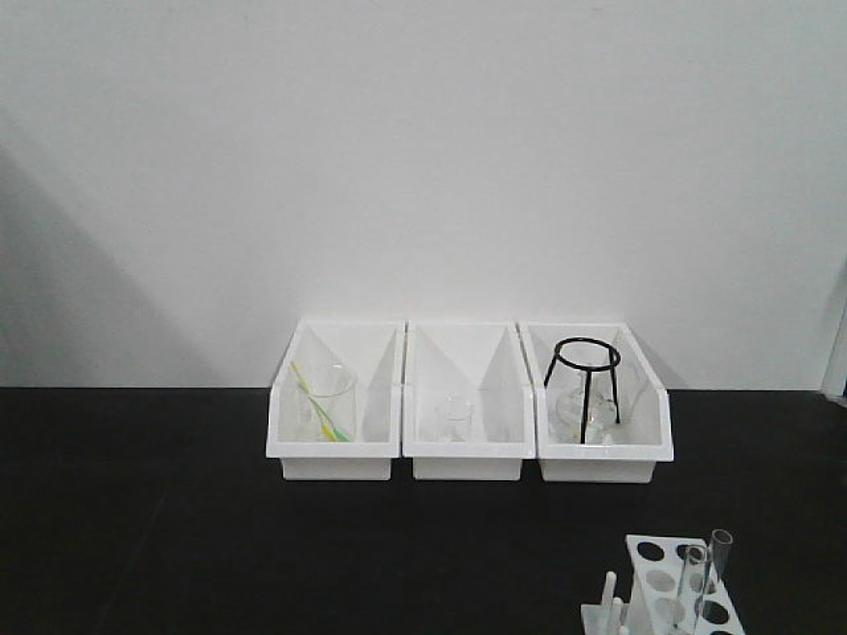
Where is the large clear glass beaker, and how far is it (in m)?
(323, 393), 0.953 m
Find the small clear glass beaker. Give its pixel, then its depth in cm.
(455, 398), 96.1 cm
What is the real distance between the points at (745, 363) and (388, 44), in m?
0.679
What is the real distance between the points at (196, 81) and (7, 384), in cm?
55.1
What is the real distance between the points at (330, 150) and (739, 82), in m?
0.519
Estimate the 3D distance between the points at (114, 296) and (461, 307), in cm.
49.8
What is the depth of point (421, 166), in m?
0.852
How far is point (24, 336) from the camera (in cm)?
94.7
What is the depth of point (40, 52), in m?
0.789
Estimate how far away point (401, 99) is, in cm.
81.4
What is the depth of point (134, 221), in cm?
89.0
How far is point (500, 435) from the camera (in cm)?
87.5
